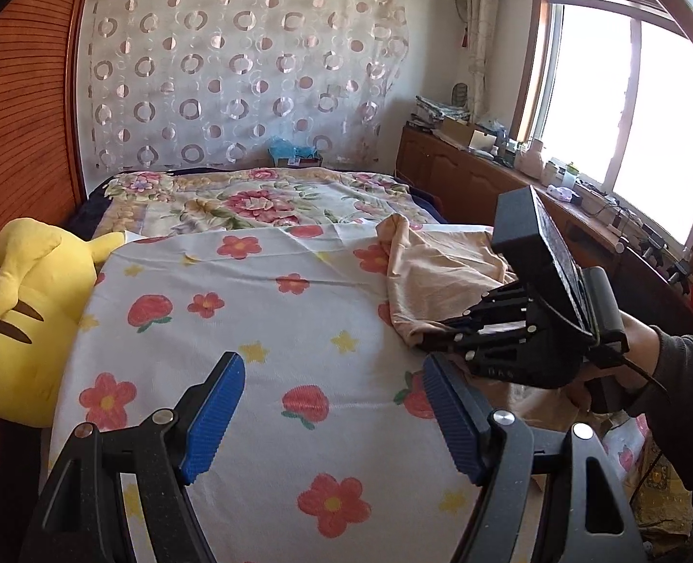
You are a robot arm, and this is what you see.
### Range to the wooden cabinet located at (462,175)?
The camera is 169.1 centimetres from the wooden cabinet located at (462,175).

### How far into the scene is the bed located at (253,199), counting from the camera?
The camera is 109.5 centimetres from the bed located at (253,199).

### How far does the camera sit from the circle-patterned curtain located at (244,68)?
147.9 centimetres, roughly.

